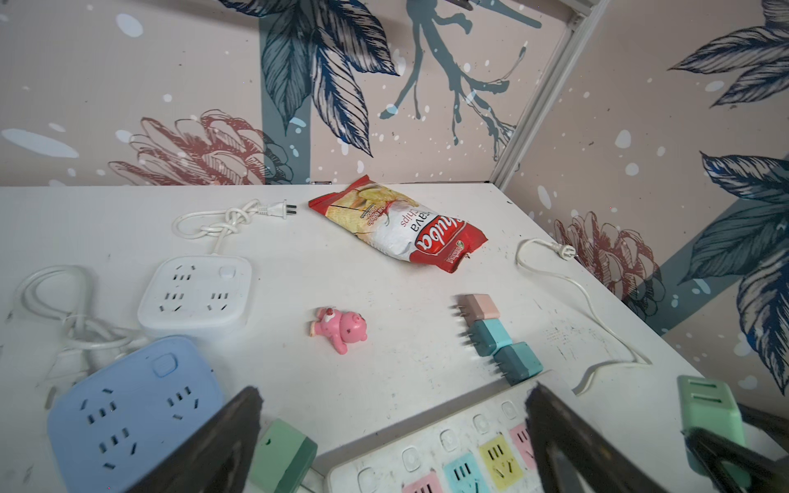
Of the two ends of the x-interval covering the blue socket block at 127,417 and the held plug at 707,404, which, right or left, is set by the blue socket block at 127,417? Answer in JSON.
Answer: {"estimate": "left"}
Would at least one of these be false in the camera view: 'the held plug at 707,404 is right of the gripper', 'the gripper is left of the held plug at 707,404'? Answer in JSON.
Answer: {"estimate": "no"}
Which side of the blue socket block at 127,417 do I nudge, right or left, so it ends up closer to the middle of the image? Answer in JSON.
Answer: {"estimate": "left"}
